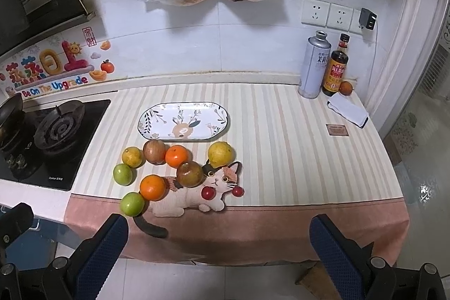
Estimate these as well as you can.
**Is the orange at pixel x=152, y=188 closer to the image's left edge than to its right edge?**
Yes

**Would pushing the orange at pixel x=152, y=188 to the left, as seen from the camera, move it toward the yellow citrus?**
No

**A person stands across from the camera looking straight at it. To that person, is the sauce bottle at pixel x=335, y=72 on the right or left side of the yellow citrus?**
Left

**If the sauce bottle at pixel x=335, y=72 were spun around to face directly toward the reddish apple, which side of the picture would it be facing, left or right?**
Left

